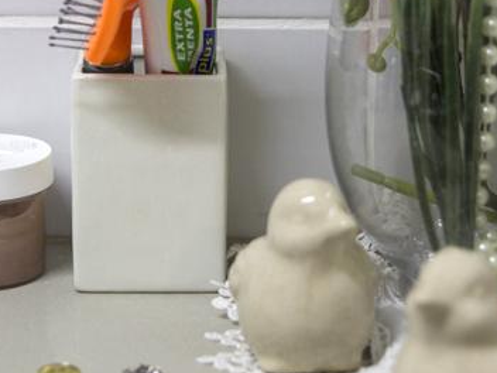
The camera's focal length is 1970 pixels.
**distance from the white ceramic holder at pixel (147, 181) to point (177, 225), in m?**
Roughly 0.028 m

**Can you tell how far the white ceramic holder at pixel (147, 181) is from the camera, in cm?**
Roughly 96.2 cm

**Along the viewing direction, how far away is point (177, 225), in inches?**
Roughly 38.2 in

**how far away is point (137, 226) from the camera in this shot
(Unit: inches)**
Roughly 38.2 in

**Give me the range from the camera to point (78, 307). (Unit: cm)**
Roughly 96.7 cm

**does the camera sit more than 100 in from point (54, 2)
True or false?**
False

